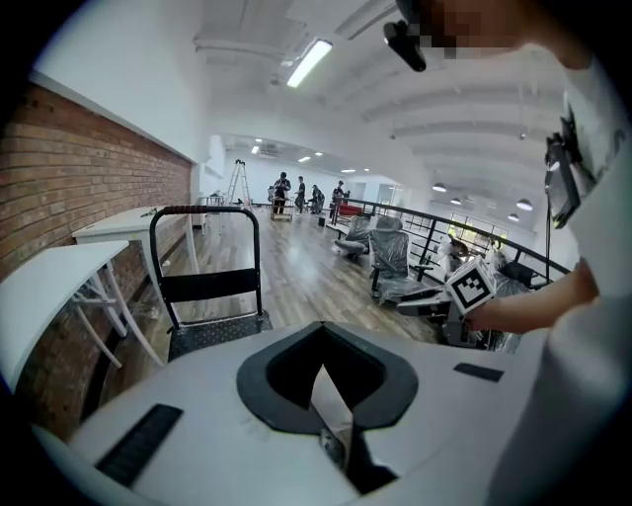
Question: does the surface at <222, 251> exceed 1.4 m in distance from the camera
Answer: Yes

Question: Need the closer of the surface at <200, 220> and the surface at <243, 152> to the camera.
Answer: surface at <200, 220>

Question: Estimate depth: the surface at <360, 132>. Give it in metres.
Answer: 3.55

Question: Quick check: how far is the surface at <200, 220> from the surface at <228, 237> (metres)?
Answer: 0.92

